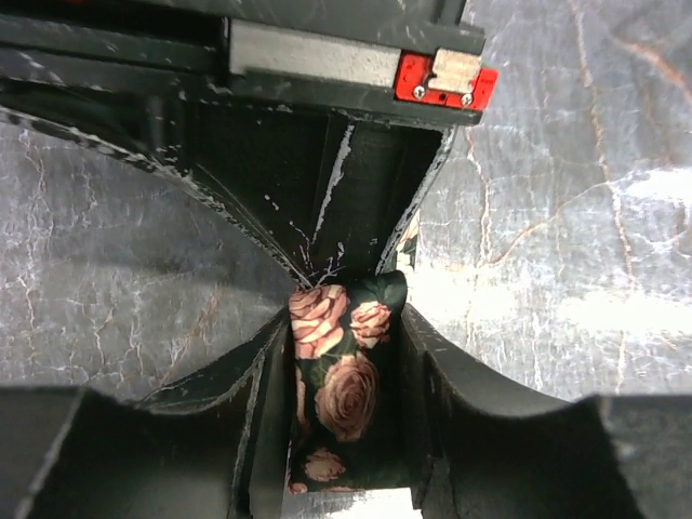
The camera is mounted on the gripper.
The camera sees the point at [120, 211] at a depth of 15.2cm.
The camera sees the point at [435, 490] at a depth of 7.8cm.
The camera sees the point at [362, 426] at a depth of 11.8cm.
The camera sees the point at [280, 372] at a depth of 10.5cm.
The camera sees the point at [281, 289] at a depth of 15.8cm.
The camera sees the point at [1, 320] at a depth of 13.8cm.
